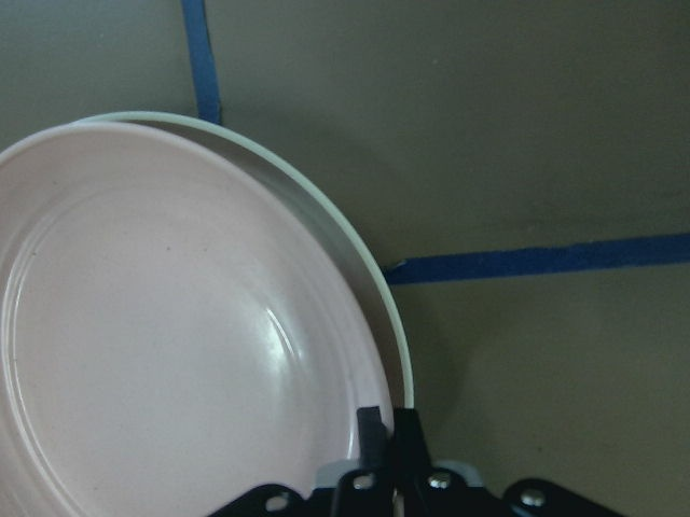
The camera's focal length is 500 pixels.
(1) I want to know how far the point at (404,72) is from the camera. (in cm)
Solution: approximately 17.9 centimeters
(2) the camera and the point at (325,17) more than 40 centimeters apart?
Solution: no
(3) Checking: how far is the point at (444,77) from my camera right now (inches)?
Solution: approximately 6.9 inches
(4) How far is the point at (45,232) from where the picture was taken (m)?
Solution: approximately 0.201 meters
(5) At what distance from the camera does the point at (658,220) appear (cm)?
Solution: approximately 16.7 centimeters
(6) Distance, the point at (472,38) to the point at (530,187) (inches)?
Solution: approximately 2.2 inches
